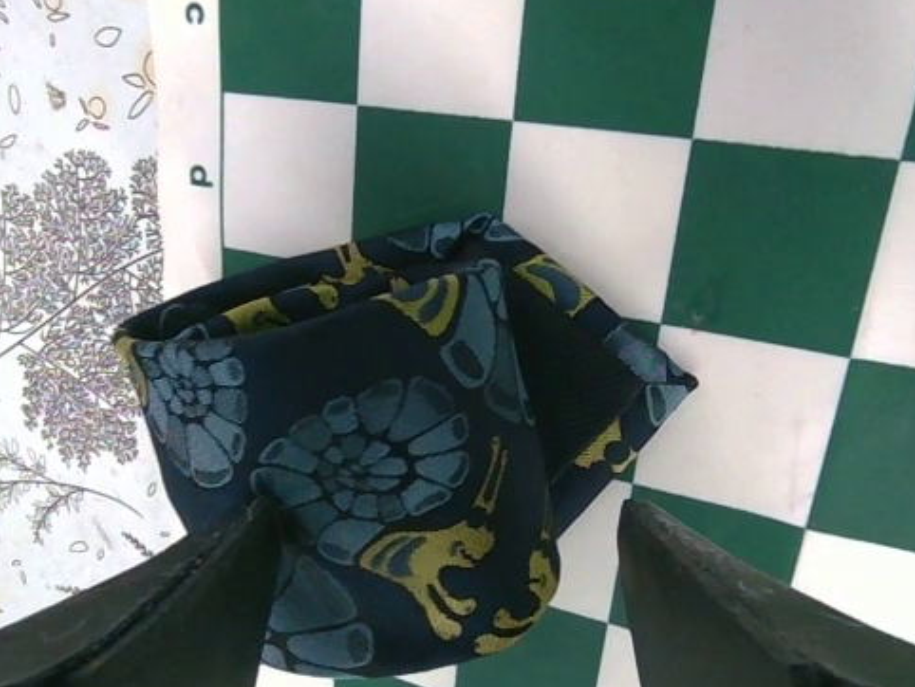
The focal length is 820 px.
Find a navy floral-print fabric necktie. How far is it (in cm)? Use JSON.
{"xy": [401, 384], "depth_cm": 13.9}
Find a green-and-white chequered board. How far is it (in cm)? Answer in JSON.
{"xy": [881, 162], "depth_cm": 14.7}
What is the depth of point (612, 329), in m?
0.169
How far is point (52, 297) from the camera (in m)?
0.237
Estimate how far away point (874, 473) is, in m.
0.162
